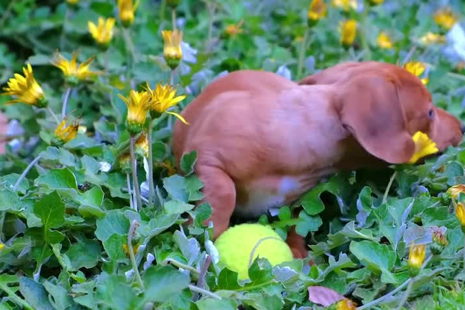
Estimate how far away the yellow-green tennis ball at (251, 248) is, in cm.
230.5
